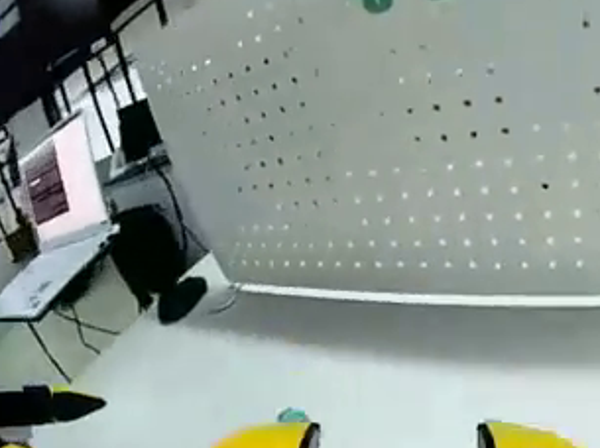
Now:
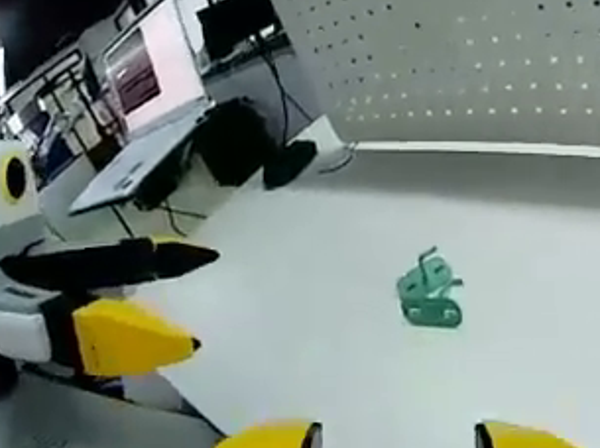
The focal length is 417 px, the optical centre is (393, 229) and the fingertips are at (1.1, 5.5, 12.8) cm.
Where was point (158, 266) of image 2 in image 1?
[56, 411]
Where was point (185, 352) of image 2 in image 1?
out of view
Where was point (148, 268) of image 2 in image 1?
[48, 412]
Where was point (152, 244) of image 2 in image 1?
[49, 392]
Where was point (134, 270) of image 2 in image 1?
[37, 413]
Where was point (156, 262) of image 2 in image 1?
[54, 407]
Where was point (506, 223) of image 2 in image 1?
[376, 375]
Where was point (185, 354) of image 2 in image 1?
out of view
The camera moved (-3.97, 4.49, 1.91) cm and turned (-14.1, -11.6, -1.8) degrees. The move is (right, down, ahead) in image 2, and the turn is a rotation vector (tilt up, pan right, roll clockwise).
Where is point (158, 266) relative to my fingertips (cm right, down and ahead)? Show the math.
Same point in image 1: (56, 411)
Lens distortion: too large to triangulate
Depth: about 24.5 cm
Right of the camera: about -15.6 cm
Down from the camera: about 2.5 cm
From the fingertips = (right, down, depth) - fingertips = (-15.6, 2.5, 24.5) - (1.1, 5.5, 12.8) = (-16.7, -3.0, 11.7) cm
Between the fingers? no
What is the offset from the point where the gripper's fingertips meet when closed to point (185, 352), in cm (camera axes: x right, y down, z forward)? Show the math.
Same point in image 1: out of view, so can't triangulate
Depth: about 13.6 cm
Right of the camera: about -7.7 cm
Down from the camera: about 4.6 cm
From the fingertips = (right, down, depth) - fingertips = (-7.7, 4.6, 13.6) - (1.1, 5.5, 12.8) = (-8.8, -0.9, 0.8) cm
Between the fingers? no
